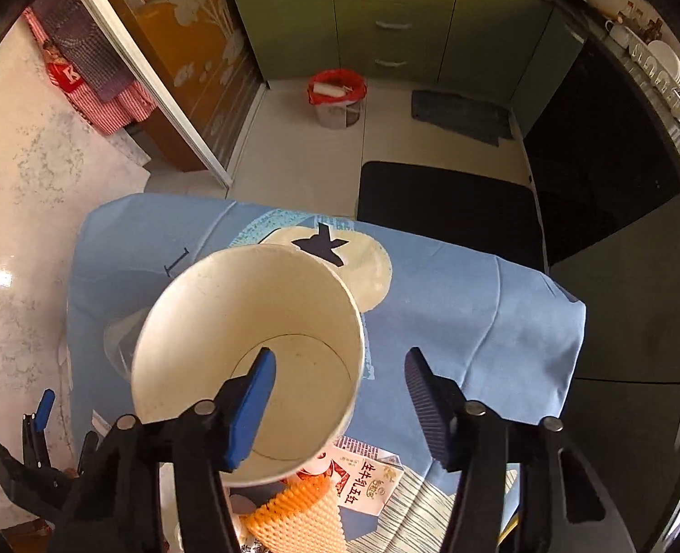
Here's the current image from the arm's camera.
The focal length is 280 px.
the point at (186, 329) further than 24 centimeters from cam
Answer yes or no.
no
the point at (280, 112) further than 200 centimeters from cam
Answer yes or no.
no
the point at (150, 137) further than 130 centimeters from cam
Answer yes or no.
no
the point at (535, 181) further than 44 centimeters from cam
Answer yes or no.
yes
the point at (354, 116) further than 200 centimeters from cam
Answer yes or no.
no
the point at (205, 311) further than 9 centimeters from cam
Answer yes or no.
yes
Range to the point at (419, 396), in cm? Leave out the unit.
9.5
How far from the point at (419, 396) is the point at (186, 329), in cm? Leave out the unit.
13.9
